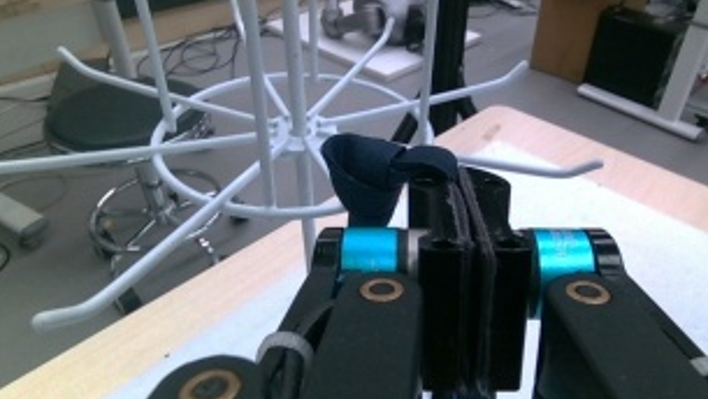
1. Of the spot at (358, 52) and the spot at (672, 151), which has the smaller depth?
[A] the spot at (358, 52)
[B] the spot at (672, 151)
[B] the spot at (672, 151)
2. Of the spot at (418, 66) and the spot at (31, 318), which has the smaller depth?
[A] the spot at (418, 66)
[B] the spot at (31, 318)
[B] the spot at (31, 318)
3. Of the spot at (275, 251) and the spot at (54, 397), which has the smaller depth?
[A] the spot at (54, 397)
[B] the spot at (275, 251)
[A] the spot at (54, 397)
4. How long would a straight line from the spot at (613, 165) to the spot at (54, 397) be?
[A] 0.38m
[B] 0.55m
[B] 0.55m
5. what depth is the spot at (613, 165) at
[A] 0.54m
[B] 0.25m
[C] 1.18m
[A] 0.54m
6. how far between the spot at (418, 66) and the spot at (275, 251)
[A] 1.11m
[B] 1.92m
[C] 3.31m
[D] 0.64m
[B] 1.92m
